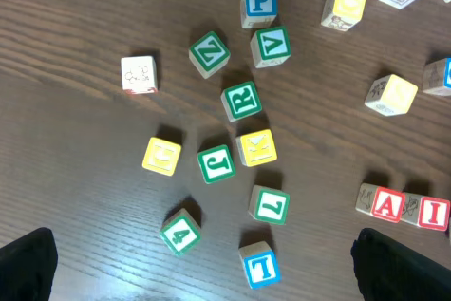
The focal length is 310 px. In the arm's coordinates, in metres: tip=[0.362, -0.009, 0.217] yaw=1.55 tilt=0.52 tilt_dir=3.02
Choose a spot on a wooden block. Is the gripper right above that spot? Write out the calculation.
Wooden block: pixel (210, 52)
Spot straight below the gripper: (188, 183)
Offset right in the picture ≈ 0.018 m
Offset up in the picture ≈ 0.126 m
Picture right, in the arm's axes = (cos(yaw), sin(yaw)) = (cos(1.55), sin(1.55)) = (0.021, 1.000)
Picture up, in the arm's axes = (-sin(yaw), cos(yaw)) = (-1.000, 0.021)
Move = offset right × picture right + offset up × picture up = 0.018 × (0.021, 1.000) + 0.126 × (-1.000, 0.021) = (-0.126, 0.021) m
New position = tip + move = (0.362, -0.009) + (-0.126, 0.021) = (0.236, 0.012) m
Length of the move = √((-0.126)² + 0.021²) = 0.128 m
Lined up (within 0.02 m)? 0.128 ≥ 0.02, so no
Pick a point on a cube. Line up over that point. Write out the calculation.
Cube: pixel (345, 4)
Spot straight below the gripper: (188, 183)
Offset right in the picture ≈ 0.149 m
Offset up in the picture ≈ 0.178 m
Picture right, in the arm's axes = (cos(yaw), sin(yaw)) = (cos(1.55), sin(1.55)) = (0.021, 1.000)
Picture up, in the arm's axes = (-sin(yaw), cos(yaw)) = (-1.000, 0.021)
Move = offset right × picture right + offset up × picture up = 0.149 × (0.021, 1.000) + 0.178 × (-1.000, 0.021) = (-0.175, 0.153) m
New position = tip + move = (0.362, -0.009) + (-0.175, 0.153) = (0.187, 0.144) m
Length of the move = √((-0.175)² + 0.153²) = 0.232 m
Already lined up (within 0.02 m)? 0.232 ≥ 0.02, so no
